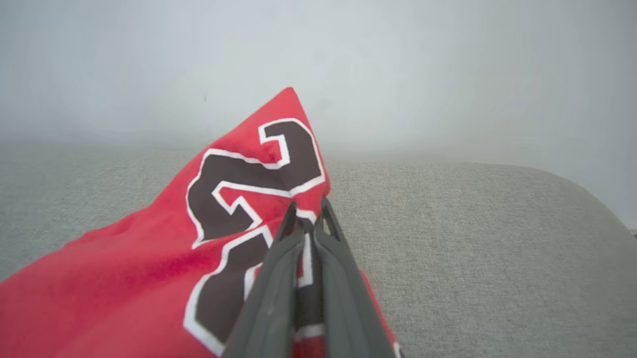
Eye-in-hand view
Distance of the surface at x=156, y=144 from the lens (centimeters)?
approx. 41.8 centimeters
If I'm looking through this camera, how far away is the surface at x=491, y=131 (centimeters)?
approx. 35.0 centimeters
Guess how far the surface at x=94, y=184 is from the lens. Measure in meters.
approx. 0.238 meters
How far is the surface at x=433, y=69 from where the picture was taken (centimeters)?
approx. 30.1 centimeters
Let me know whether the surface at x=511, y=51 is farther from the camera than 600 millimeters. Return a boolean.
false
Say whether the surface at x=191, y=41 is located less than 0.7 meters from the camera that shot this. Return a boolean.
true
